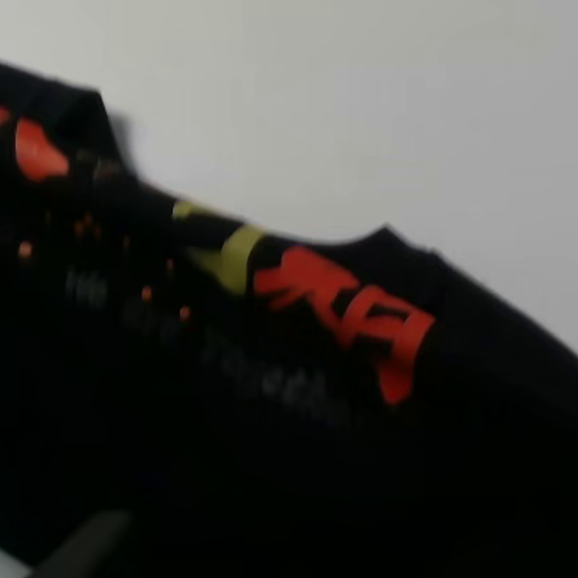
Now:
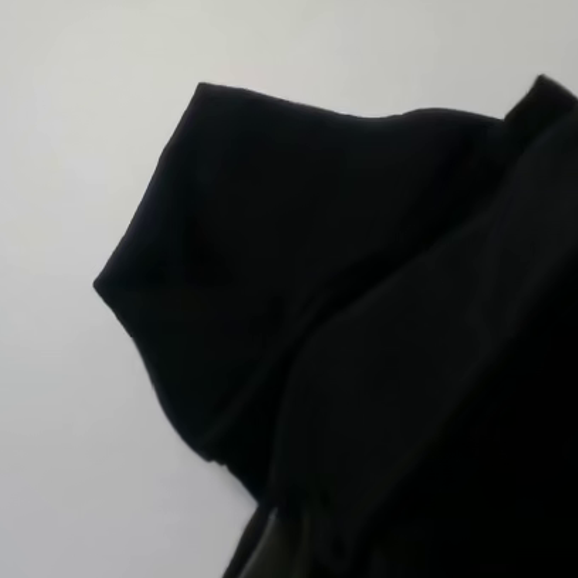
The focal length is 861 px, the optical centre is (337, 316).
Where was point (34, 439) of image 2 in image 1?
out of view
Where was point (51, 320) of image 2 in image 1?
out of view
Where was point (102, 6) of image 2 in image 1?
out of view
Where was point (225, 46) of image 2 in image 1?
out of view
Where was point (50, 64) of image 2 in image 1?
out of view
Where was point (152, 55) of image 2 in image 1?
out of view
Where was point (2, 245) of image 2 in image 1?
out of view
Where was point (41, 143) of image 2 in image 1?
out of view
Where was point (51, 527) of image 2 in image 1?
out of view
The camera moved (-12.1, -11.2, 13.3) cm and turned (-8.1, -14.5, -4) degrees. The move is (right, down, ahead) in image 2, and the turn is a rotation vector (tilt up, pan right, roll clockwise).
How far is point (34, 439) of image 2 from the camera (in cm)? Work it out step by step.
Match in image 1: out of view, so can't triangulate
Depth ≈ 30.2 cm
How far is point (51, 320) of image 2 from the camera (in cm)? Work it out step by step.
Match in image 1: out of view, so can't triangulate
Depth ≈ 30.7 cm
